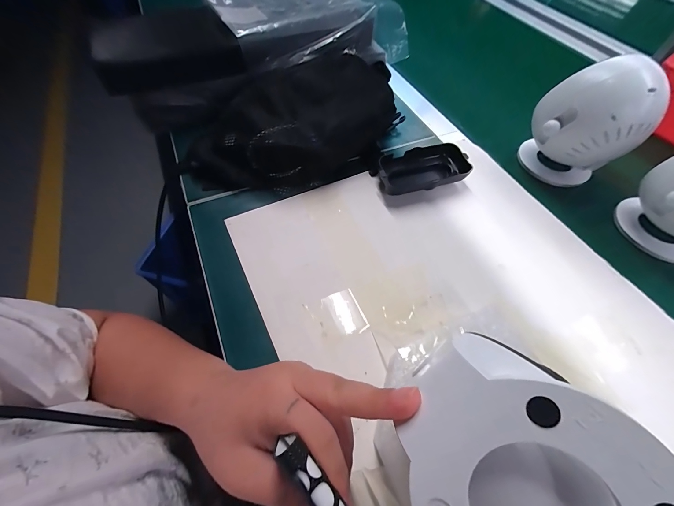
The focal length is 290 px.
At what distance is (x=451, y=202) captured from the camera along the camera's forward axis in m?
0.352

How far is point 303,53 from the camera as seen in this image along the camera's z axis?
390mm

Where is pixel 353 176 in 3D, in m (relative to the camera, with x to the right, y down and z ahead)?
(0.021, -0.098, 0.369)

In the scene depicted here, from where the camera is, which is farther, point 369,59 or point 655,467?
point 369,59

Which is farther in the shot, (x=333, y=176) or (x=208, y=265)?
(x=333, y=176)

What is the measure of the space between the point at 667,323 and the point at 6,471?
49.4 centimetres

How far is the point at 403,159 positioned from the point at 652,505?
0.331m

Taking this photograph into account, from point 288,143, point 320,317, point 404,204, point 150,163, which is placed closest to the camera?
point 320,317

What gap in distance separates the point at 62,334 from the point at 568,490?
315 mm

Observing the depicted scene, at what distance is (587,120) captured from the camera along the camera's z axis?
0.991 feet

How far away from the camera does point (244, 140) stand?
330mm

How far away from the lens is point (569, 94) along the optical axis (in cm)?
31.0

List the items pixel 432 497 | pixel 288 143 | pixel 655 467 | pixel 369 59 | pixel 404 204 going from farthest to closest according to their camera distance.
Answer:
1. pixel 369 59
2. pixel 404 204
3. pixel 288 143
4. pixel 432 497
5. pixel 655 467

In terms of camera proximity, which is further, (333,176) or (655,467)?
(333,176)

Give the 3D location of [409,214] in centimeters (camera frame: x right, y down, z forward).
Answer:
(8.6, -4.5, 34.5)

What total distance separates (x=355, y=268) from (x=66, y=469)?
241mm

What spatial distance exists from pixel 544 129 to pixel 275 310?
1.175 ft

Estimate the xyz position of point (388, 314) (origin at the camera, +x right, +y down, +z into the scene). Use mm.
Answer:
(49, 58, 272)

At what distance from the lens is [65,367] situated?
0.215 metres

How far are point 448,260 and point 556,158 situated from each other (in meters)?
0.186

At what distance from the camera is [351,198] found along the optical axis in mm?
346

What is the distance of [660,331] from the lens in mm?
269

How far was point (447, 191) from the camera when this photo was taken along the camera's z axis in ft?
1.163
